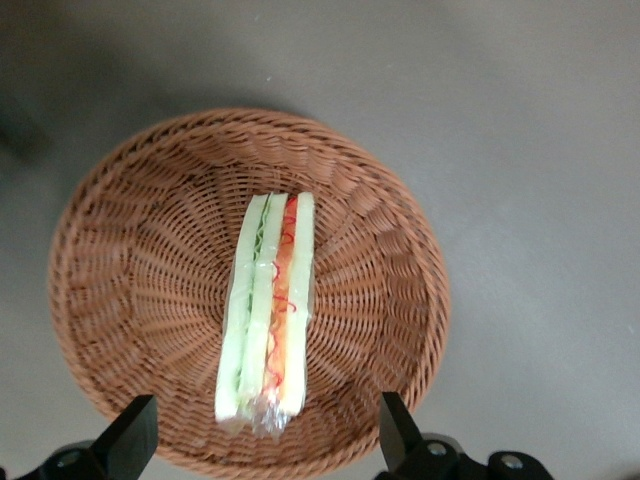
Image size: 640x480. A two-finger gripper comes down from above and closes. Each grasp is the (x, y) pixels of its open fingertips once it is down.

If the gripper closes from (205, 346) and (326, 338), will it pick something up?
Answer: Yes

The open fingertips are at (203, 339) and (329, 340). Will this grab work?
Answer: Yes

